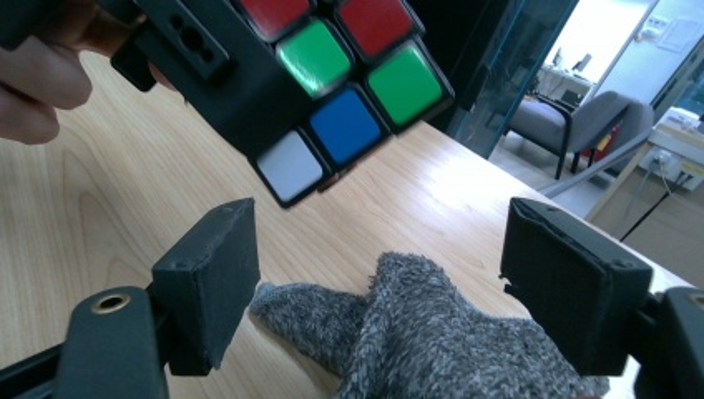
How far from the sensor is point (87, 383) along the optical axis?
4.5 cm

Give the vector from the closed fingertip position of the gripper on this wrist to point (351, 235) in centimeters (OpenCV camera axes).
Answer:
(-0.9, 1.9, 14.5)

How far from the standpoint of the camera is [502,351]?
0.436 ft

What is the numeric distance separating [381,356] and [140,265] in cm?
12.7

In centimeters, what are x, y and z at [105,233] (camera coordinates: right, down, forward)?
(-12.9, 1.8, 18.8)

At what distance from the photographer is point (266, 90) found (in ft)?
0.279

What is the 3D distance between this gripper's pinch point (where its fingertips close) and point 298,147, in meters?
0.035

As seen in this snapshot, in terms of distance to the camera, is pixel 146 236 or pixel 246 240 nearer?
pixel 246 240

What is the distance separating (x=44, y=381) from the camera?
0.183ft

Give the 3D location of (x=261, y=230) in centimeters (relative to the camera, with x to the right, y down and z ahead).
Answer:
(-5.7, 2.0, 23.1)

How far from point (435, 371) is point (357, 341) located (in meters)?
0.029

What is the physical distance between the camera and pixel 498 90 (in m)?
1.734

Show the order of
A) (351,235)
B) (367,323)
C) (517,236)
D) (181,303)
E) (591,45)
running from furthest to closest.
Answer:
(591,45), (351,235), (367,323), (517,236), (181,303)

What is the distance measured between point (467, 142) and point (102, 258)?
72.68 inches

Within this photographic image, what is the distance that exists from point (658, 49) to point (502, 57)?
10.424 ft

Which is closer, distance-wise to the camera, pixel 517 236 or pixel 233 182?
pixel 517 236

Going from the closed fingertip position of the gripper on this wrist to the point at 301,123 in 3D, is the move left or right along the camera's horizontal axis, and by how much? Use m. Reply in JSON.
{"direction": "left", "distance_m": 0.022}

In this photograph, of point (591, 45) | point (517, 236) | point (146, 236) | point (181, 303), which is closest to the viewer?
point (181, 303)

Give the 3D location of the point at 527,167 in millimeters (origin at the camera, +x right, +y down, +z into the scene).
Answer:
(1428, -260, 2915)

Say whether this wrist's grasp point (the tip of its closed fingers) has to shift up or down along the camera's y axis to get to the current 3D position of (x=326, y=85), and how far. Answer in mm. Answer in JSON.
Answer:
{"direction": "up", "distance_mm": 36}

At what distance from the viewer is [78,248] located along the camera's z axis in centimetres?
17.5

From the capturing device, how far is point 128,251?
0.183m

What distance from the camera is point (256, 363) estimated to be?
0.511 feet

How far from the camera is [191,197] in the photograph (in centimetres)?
23.5

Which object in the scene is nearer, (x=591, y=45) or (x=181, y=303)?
(x=181, y=303)

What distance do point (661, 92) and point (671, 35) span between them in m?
0.528

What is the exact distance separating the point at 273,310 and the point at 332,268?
0.061 meters
